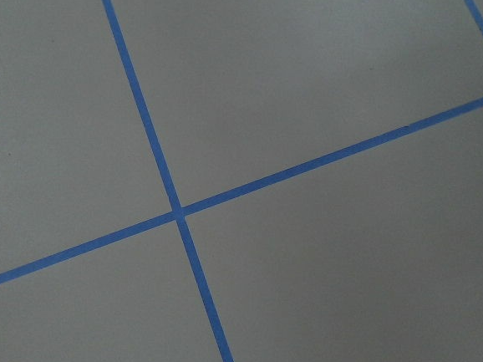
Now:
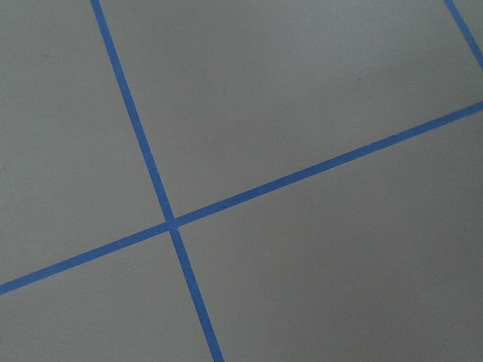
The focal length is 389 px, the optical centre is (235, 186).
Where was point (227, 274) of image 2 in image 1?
[234, 264]
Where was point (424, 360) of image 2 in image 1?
[432, 354]
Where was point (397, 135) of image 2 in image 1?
[408, 125]
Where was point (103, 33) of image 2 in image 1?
[110, 19]
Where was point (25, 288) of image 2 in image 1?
[30, 276]
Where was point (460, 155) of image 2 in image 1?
[472, 147]
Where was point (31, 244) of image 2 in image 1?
[36, 232]
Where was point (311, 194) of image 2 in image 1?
[320, 185]
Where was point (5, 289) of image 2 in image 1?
[10, 277]
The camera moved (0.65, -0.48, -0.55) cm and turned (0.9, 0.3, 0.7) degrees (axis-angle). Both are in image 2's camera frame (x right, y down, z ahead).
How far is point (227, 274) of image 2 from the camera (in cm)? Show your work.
Same point in image 1: (234, 264)
Lens distortion: small
Corrected for the turn = (234, 264) rotated by (-0.9, -0.3, -0.7) degrees = (233, 270)
Parallax in x = 233 − 227 = 6 px, too small to triangulate
Estimated depth ≈ 40.8 cm
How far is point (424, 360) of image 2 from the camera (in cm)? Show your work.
Same point in image 1: (432, 354)
Lens distortion: small
Corrected for the turn = (432, 354) rotated by (-0.9, -0.3, -0.7) degrees = (433, 358)
Parallax in x = 433 − 424 = 9 px, too small to triangulate
Estimated depth ≈ 38.9 cm
